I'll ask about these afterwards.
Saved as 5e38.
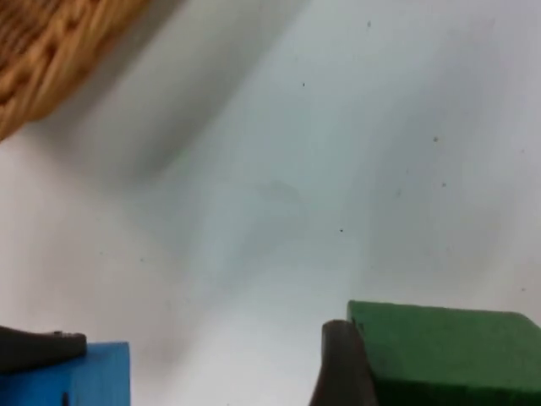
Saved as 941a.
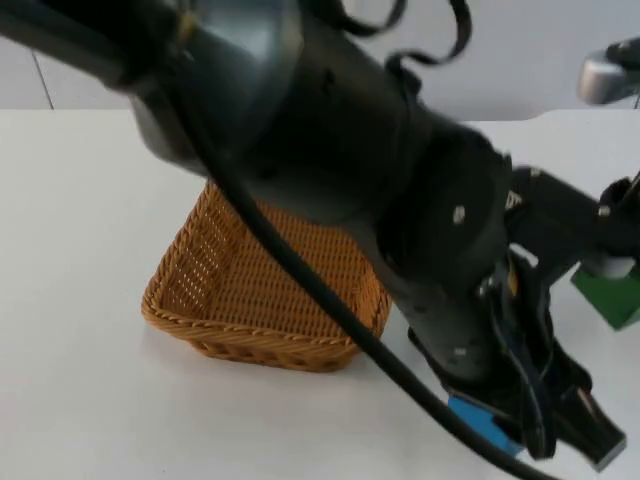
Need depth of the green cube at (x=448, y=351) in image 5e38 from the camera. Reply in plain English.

In camera coordinates, the green cube at (x=448, y=351) in image 5e38 has a depth of 11.6 cm.

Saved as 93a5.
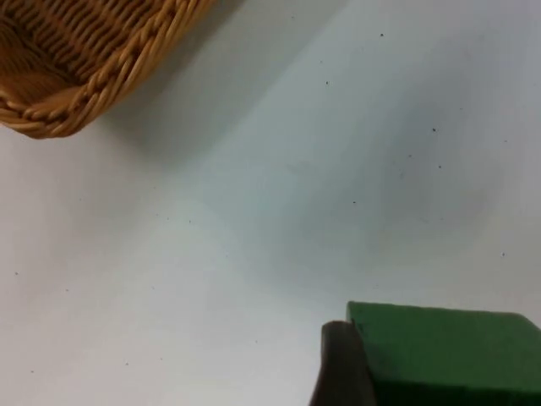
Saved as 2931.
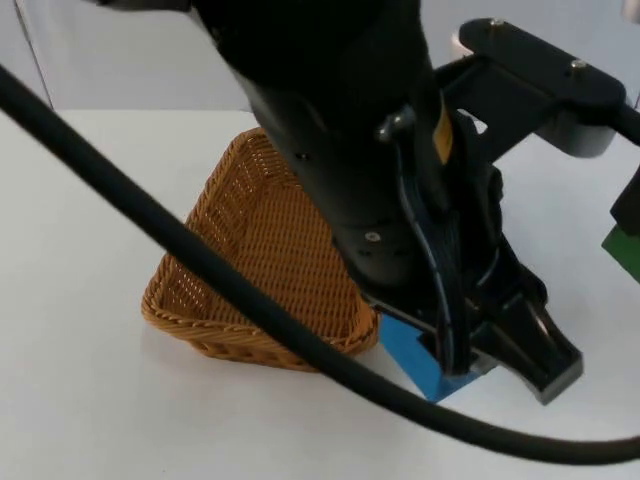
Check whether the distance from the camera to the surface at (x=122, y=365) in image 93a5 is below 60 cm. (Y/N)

Y

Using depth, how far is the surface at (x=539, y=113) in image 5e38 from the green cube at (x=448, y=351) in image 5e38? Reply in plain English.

The distance from the surface at (x=539, y=113) in image 5e38 to the green cube at (x=448, y=351) in image 5e38 is 17.5 cm.

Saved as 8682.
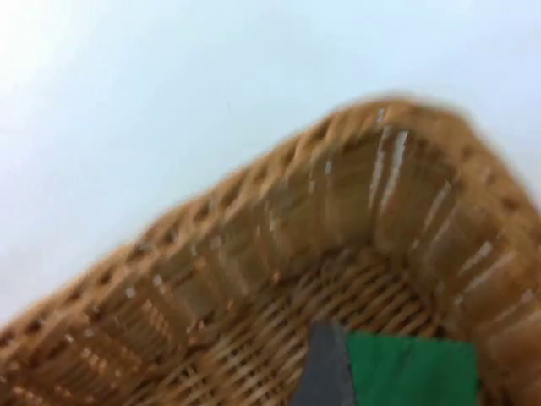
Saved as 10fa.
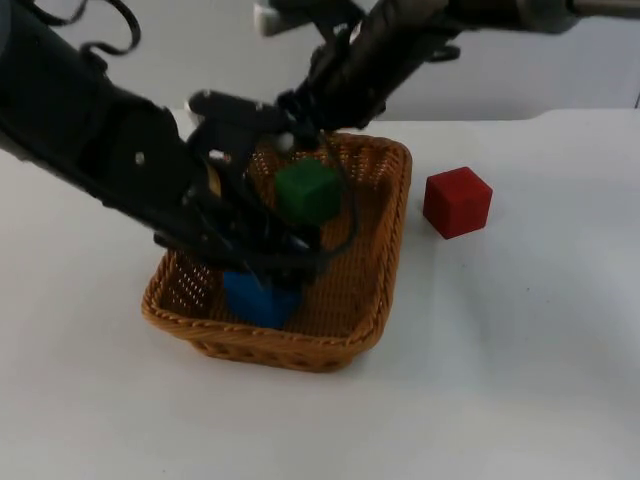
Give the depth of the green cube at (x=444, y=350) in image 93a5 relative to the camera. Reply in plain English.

Measured from the camera, the green cube at (x=444, y=350) in image 93a5 is 11.9 cm away.

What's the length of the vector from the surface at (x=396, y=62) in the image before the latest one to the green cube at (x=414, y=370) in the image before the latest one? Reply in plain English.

The vector from the surface at (x=396, y=62) in the image before the latest one to the green cube at (x=414, y=370) in the image before the latest one has a length of 16.7 cm.

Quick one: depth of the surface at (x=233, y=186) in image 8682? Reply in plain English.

The surface at (x=233, y=186) in image 8682 appears at a camera distance of 18.2 cm.

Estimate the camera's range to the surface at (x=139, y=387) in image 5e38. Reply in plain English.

The z-distance from the camera to the surface at (x=139, y=387) in image 5e38 is 24.9 cm.

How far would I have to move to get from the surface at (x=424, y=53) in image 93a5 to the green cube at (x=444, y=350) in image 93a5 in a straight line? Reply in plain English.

Going straight from the surface at (x=424, y=53) in image 93a5 to the green cube at (x=444, y=350) in image 93a5 covers 22.9 cm.

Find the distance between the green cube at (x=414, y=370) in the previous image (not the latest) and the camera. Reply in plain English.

The green cube at (x=414, y=370) in the previous image (not the latest) is at a depth of 16.5 cm.

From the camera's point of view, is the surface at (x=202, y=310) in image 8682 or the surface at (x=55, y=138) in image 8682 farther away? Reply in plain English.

Between the surface at (x=202, y=310) in image 8682 and the surface at (x=55, y=138) in image 8682, the one that lies farther from the camera is the surface at (x=55, y=138) in image 8682.

